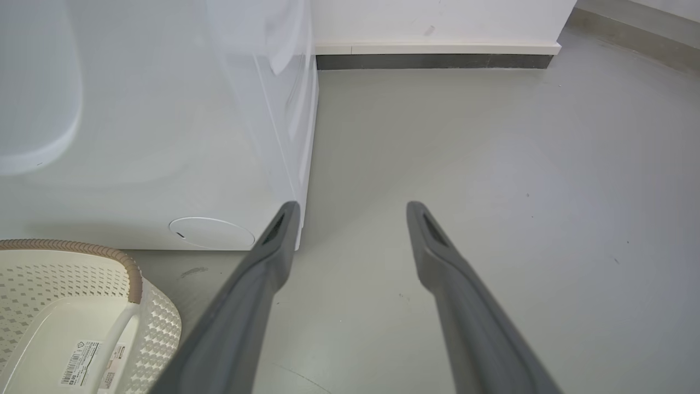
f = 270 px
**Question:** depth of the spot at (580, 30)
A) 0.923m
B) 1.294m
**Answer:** A)

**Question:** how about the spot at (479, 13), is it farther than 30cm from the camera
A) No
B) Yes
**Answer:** B)

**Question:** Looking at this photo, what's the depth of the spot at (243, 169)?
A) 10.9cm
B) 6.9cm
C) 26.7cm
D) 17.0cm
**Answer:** C)

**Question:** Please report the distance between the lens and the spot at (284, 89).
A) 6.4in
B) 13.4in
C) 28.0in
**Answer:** B)

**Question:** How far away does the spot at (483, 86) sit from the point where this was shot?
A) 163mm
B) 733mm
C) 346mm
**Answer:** B)

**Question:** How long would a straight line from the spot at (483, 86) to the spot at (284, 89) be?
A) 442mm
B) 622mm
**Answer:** B)

